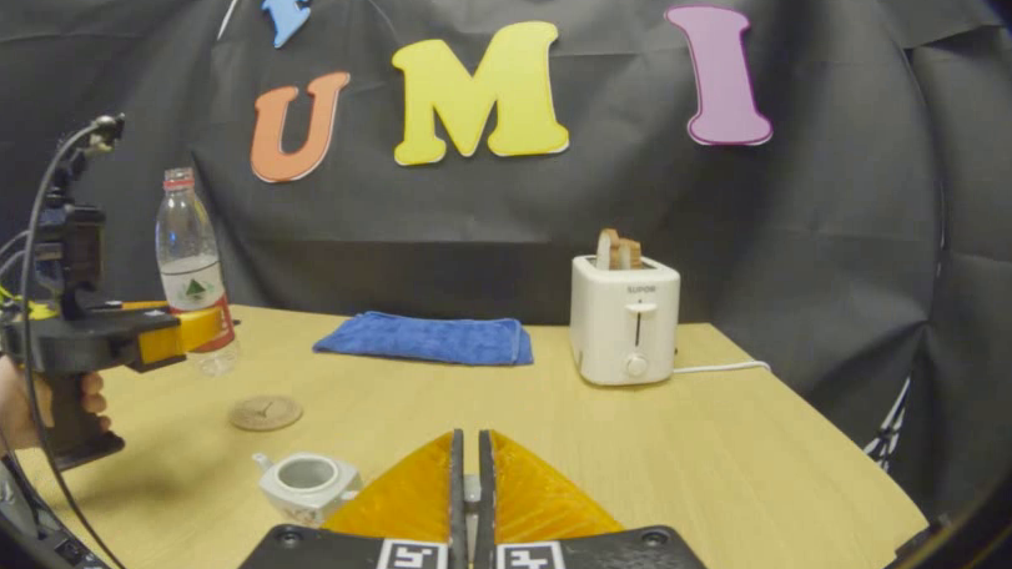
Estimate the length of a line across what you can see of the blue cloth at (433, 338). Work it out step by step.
Actual size ≈ 34.3 cm
Endpoints: (331, 334), (531, 343)
Size in the image = sqrt((531 - 331)^2 + (343 - 334)^2) = 200 px
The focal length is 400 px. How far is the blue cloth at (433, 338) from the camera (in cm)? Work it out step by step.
Depth = focal length * actual size / size in the image = 400 * 34.3 / 200 = 68.6 cm
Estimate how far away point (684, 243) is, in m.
0.622
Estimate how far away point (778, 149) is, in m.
0.503
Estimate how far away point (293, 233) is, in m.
0.871
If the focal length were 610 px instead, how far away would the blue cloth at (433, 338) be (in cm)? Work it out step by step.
Depth = focal length * actual size / size in the image = 610 * 34.3 / 200 = 104.6 cm
